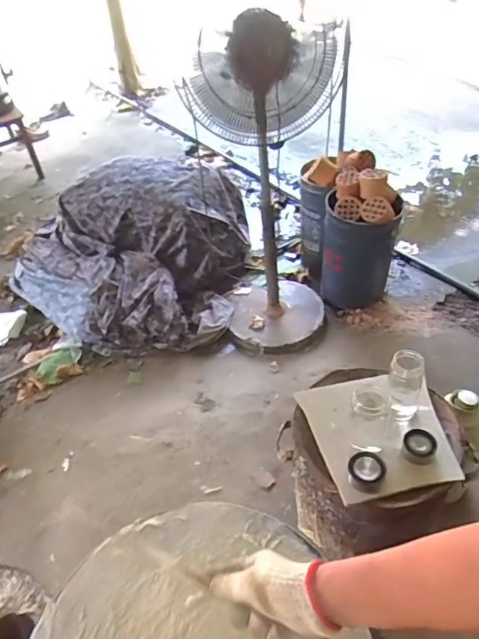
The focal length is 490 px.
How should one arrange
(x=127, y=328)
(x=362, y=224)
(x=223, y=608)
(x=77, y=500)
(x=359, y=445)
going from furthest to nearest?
(x=127, y=328) → (x=362, y=224) → (x=77, y=500) → (x=359, y=445) → (x=223, y=608)

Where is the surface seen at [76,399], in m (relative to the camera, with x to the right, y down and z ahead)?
(-0.642, 0.315, 1.926)

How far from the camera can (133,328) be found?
2032 millimetres

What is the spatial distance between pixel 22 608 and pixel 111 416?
0.921m

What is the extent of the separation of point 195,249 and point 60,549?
127.9 cm

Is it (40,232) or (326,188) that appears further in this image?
(40,232)

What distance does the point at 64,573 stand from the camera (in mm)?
1444

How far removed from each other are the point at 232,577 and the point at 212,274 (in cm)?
173.9

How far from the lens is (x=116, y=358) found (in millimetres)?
2071

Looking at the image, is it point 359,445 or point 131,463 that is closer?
point 359,445

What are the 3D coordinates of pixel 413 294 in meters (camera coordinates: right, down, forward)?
(0.796, -0.115, 2.247)

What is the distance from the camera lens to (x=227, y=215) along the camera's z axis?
239.2 centimetres

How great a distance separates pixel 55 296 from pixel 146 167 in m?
0.728

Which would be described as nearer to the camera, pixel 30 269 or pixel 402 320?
pixel 402 320

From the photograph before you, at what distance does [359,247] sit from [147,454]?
1142mm

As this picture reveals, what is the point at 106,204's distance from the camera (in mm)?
2248

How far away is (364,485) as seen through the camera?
0.985 m

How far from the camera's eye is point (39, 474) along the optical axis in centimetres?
169.7

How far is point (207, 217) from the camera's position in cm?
224.3

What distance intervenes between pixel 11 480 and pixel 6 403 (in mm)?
382

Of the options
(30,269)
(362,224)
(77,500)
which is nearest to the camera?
(77,500)

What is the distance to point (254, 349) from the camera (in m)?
2.011

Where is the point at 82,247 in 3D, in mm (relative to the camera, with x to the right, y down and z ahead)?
(-779, -356, 2418)
